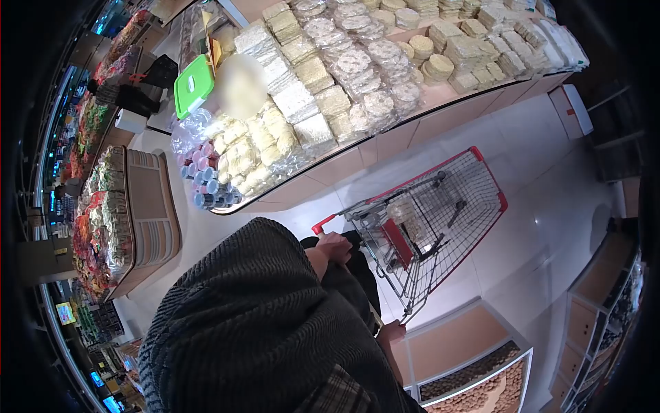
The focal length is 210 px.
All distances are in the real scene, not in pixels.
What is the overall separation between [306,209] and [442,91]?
1262mm

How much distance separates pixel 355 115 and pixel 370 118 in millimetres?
71

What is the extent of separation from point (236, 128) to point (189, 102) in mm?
274

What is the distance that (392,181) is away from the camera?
161.1 cm

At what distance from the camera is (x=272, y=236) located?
30.5cm

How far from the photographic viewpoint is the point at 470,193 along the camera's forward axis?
3.343 ft

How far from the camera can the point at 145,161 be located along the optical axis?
5.706ft

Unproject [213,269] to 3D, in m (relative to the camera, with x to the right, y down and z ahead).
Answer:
(-0.125, 0.058, 0.188)

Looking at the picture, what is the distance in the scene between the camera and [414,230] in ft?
3.366

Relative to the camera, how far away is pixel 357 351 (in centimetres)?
21.9

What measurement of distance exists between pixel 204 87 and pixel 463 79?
3.831ft

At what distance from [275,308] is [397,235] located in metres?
0.914

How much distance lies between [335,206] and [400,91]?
1016mm

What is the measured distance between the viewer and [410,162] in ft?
4.947

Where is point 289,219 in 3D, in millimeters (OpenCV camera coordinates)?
(-343, 51, 1650)

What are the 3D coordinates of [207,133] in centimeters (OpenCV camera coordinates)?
(-55.4, -35.1, 75.6)

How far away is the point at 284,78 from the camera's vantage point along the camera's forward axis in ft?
2.028

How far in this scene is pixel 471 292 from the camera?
1.370 metres
